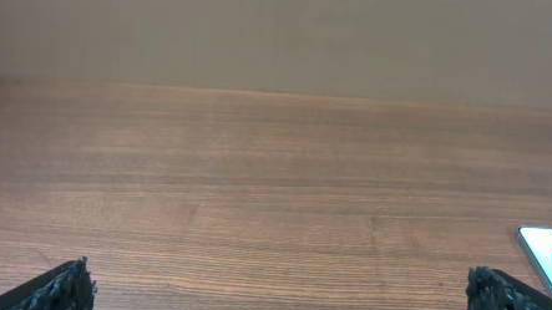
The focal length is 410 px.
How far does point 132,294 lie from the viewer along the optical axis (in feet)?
0.989

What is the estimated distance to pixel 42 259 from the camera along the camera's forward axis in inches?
12.84

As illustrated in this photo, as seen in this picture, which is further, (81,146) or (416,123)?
(416,123)

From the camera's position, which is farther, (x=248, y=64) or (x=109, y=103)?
(x=248, y=64)

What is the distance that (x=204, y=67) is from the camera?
0.617 meters

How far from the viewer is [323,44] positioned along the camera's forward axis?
58.7 centimetres

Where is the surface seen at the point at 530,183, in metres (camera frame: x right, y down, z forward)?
(0.287, 0.032, 0.443)

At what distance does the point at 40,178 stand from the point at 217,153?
0.181 m

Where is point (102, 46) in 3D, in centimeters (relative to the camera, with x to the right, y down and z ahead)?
(-26.0, -16.3, 60.8)

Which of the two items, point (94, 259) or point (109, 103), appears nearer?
point (94, 259)

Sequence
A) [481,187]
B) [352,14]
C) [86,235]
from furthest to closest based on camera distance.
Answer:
[352,14], [481,187], [86,235]

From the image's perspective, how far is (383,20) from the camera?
22.18 inches

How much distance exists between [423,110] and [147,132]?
39.2 centimetres

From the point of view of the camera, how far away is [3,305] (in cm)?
7.1

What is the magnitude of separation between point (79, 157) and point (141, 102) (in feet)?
0.486

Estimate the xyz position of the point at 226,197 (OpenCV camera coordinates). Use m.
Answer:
(-0.049, 0.041, 0.403)

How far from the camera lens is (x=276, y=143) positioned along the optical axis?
1.625ft

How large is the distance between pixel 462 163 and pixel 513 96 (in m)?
0.228

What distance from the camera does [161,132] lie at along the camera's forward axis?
508 millimetres

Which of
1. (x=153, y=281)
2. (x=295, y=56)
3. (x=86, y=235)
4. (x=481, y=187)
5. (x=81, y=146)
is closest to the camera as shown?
(x=153, y=281)

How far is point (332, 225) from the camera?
373 mm

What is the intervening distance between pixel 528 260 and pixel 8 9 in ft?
2.368

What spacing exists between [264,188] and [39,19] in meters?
0.444
